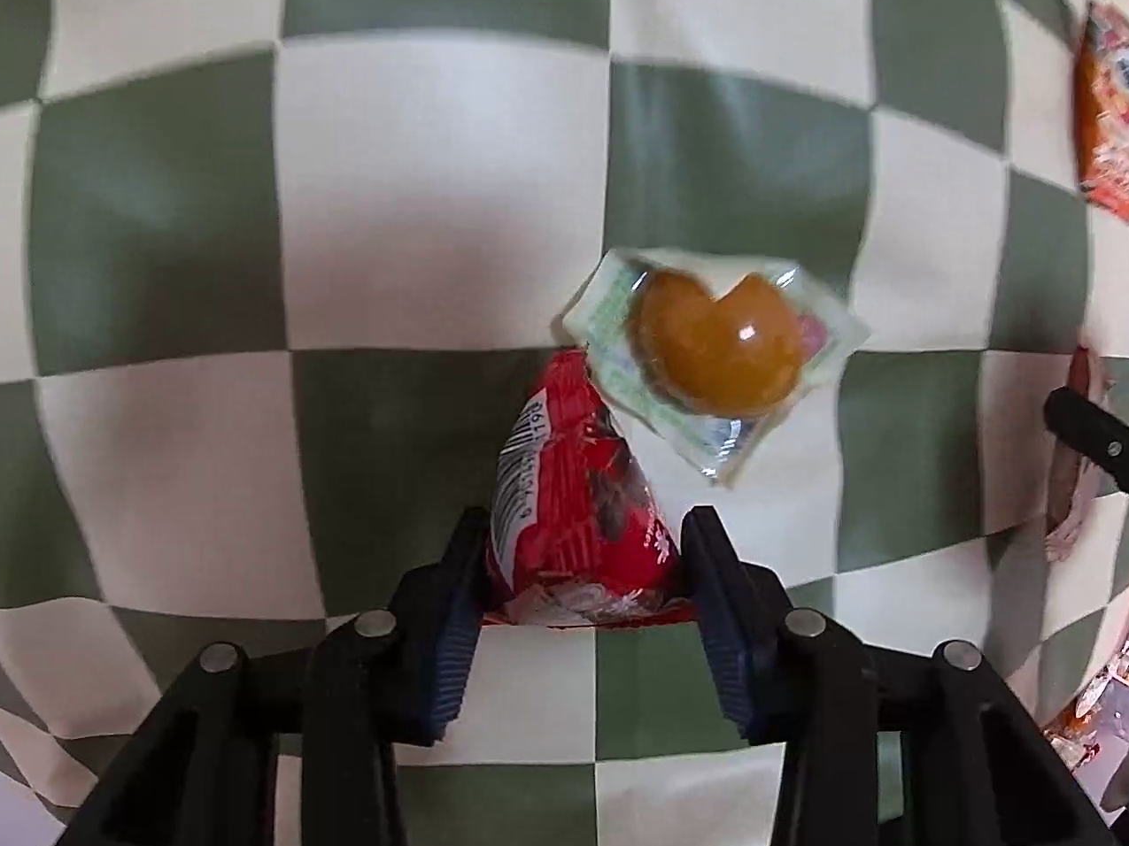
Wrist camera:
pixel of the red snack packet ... 573,485
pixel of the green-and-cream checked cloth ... 449,175
